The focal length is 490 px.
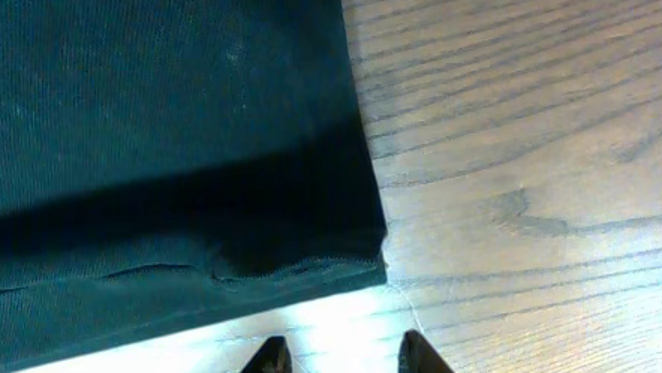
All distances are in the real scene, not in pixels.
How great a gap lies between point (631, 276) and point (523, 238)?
81mm

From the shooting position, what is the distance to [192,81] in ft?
0.472

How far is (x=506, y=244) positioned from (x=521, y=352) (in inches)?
3.59

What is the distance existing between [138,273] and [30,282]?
33 mm

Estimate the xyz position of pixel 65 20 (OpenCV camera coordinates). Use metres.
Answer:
(-0.069, -0.043, 0.128)

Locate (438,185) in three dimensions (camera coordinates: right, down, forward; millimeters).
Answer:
(41, 0, 187)

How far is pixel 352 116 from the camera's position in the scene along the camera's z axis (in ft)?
0.528

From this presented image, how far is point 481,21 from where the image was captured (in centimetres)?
15.2

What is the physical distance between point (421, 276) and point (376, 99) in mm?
92

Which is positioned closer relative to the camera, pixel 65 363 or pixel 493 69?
pixel 493 69

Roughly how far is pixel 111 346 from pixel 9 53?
0.371 feet

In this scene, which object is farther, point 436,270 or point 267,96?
point 436,270

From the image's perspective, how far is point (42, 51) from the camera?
0.131 metres

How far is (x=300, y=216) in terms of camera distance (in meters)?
0.176

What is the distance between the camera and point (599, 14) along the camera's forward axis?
0.157 meters

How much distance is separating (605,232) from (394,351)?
0.382 feet

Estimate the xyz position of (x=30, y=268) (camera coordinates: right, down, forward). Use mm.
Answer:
(-96, 26, 156)

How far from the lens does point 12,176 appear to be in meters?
0.149

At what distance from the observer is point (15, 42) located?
0.129 m

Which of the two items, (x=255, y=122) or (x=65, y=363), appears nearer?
(x=255, y=122)

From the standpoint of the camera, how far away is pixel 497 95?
168 mm
